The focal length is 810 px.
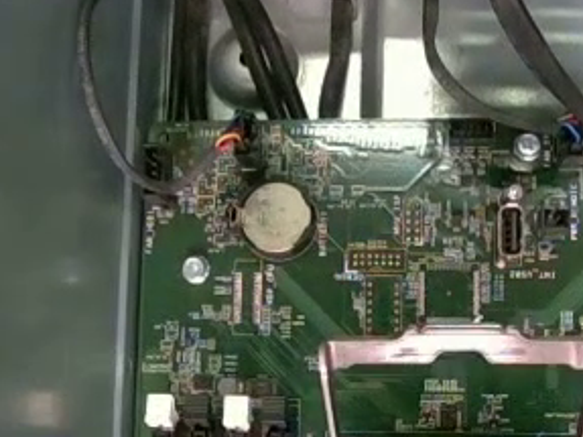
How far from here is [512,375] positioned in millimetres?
213

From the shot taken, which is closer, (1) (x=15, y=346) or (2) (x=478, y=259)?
(1) (x=15, y=346)

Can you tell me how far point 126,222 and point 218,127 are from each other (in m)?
0.038

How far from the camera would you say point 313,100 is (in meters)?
0.258

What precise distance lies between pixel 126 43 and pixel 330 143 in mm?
62

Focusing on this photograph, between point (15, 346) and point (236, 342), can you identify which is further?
point (236, 342)

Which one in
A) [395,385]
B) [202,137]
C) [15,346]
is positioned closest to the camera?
[15,346]

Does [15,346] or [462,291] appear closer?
[15,346]

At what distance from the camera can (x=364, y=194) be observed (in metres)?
0.232

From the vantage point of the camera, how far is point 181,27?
0.267 meters

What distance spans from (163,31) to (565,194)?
13.2 centimetres

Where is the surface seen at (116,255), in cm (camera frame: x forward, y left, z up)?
(23.0, 4.7, -1.1)

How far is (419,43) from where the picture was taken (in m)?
0.253

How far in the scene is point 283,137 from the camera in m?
0.240

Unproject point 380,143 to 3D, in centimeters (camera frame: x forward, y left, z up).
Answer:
(23.4, -2.6, 2.1)

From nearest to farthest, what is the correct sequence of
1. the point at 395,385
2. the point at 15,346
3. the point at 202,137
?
1. the point at 15,346
2. the point at 395,385
3. the point at 202,137

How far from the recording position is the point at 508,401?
8.34 inches

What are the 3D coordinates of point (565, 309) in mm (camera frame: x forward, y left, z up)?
(215, -76, -25)

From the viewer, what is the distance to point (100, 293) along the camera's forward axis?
8.62 inches

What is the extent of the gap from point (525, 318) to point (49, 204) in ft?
0.409

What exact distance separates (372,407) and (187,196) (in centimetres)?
8.1

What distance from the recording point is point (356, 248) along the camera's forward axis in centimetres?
22.9

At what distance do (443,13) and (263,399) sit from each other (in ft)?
0.428
